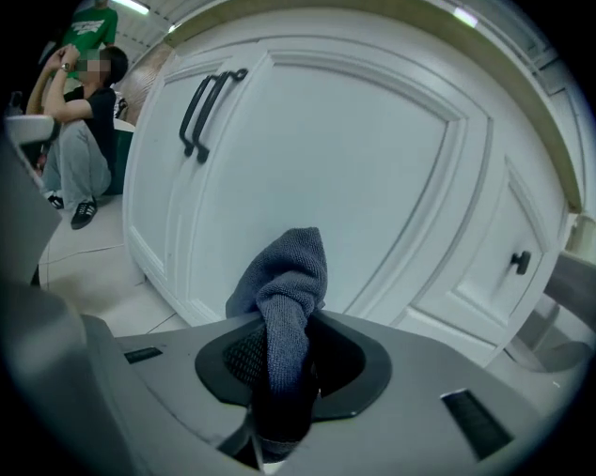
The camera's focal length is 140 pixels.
Depth check: which is nearer the camera, the dark grey cloth at (288,279) or the surface at (358,238)? -> dark grey cloth at (288,279)
How far does the camera sit from the surface at (231,130) (inches)? Digits only. -> 4.9
Less than 3 in between the lens and the surface at (268,191)? Reply YES or NO. -> NO
Along the viewing direction, how far away is the surface at (374,271) (inches)? Digits only. -> 4.7
Could you estimate how much farther the surface at (232,183) is from the camera than the surface at (364,218) (inches)? Digits only. -> 1.0
